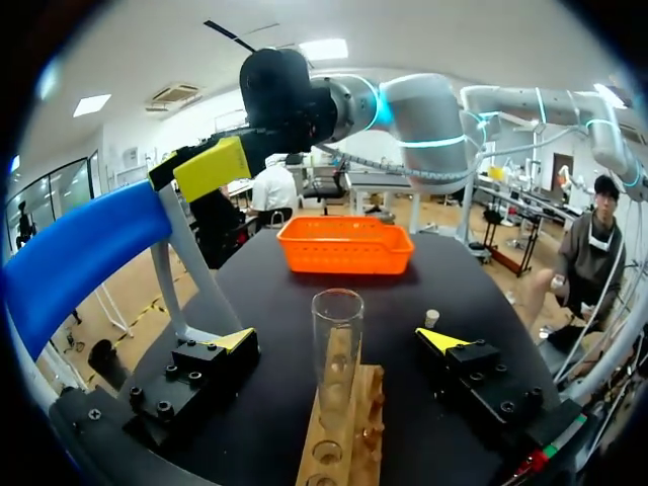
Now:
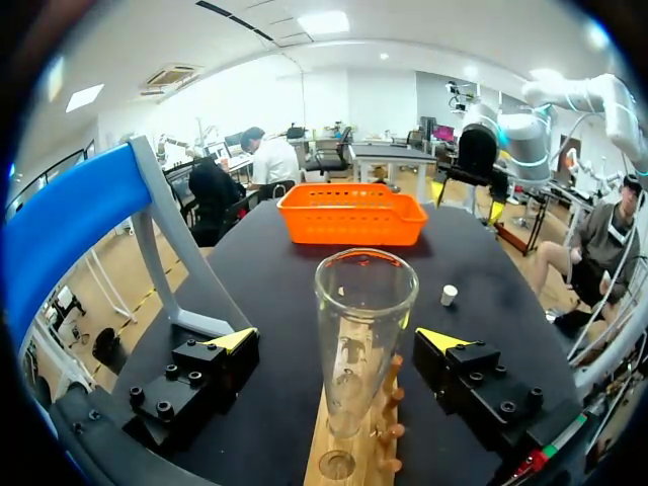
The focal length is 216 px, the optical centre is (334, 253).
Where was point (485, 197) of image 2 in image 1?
[480, 221]
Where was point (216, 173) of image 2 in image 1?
[217, 198]
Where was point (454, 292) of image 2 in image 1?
[436, 315]
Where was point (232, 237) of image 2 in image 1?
[234, 262]
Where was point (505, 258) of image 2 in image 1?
[489, 282]
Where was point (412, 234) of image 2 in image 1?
[400, 263]
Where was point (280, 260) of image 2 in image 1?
[279, 286]
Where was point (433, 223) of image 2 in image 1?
[420, 252]
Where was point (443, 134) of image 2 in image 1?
hidden
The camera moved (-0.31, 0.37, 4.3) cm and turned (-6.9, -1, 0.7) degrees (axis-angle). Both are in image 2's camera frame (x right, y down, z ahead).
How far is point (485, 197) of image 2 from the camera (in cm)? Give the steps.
Same point in image 1: (480, 221)
Lens distortion: too large to triangulate
Depth by eye ≈ 301.2 cm
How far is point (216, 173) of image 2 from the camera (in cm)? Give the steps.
Same point in image 1: (217, 198)
Lens distortion: too large to triangulate
Depth by eye ≈ 92.9 cm
